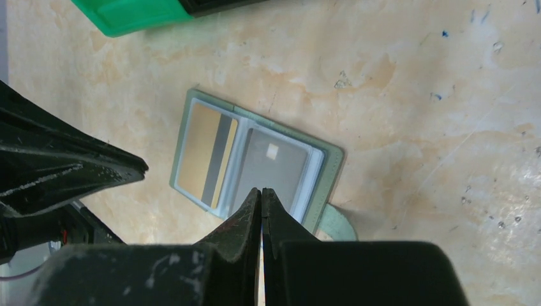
Input: Should you shift left or right to be lined up with the tan-gold credit card at (211, 130)?
Output: My answer: left.
Input: From this vantage point, how far off is the tan-gold credit card at (211, 130)? Use centimetres. Round it.
Output: Approximately 25 centimetres.
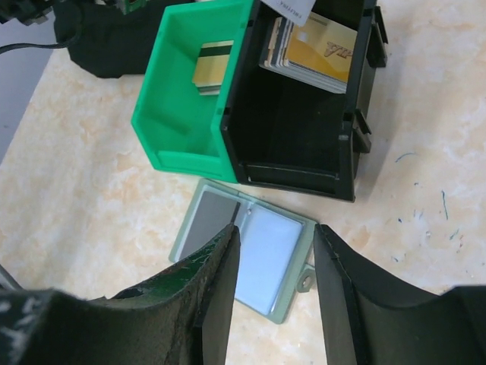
Input: Should you shift left or right to be lined up with the green bin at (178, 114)?
Output: My answer: left.
Input: From this vantage point, how far off is the green bin? Use centimetres. Round it.
Output: Approximately 39 centimetres.
